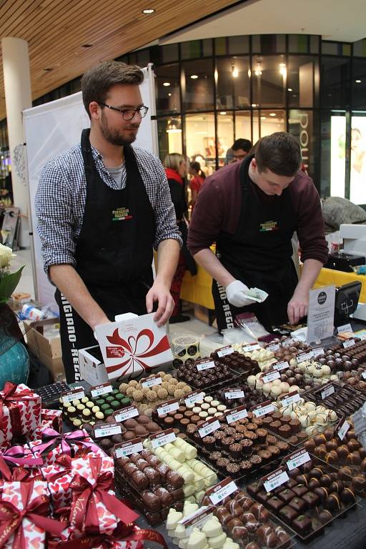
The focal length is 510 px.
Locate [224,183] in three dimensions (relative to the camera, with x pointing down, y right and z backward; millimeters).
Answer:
(-463, 213, -2590)

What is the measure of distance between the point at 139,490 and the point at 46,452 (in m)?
0.25

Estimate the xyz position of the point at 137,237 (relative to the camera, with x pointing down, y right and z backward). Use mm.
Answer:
(-155, -191, -2143)

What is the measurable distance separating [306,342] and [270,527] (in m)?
1.15

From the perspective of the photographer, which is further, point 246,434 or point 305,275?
point 305,275

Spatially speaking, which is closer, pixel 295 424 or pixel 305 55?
pixel 295 424

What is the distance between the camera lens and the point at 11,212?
12.3m

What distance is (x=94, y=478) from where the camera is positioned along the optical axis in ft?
3.25

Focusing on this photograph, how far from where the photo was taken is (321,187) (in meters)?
12.0

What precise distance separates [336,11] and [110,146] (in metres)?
8.45

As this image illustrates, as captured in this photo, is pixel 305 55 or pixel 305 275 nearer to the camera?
pixel 305 275

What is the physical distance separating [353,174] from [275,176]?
1105cm

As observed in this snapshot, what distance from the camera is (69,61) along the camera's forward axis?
1126cm

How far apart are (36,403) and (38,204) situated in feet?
3.13

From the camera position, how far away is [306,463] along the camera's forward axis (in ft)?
4.33

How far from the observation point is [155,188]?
7.27 feet

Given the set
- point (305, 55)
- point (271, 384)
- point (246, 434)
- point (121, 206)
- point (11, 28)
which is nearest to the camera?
point (246, 434)

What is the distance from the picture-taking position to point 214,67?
10.8m

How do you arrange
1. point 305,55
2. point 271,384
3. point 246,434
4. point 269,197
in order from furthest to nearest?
point 305,55, point 269,197, point 271,384, point 246,434

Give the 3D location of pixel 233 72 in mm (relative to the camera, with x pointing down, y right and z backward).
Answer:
(-4307, 1075, -10867)

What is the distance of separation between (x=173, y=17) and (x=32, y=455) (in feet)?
28.1

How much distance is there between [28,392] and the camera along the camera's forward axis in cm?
129

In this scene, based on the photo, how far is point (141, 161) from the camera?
2.18 metres
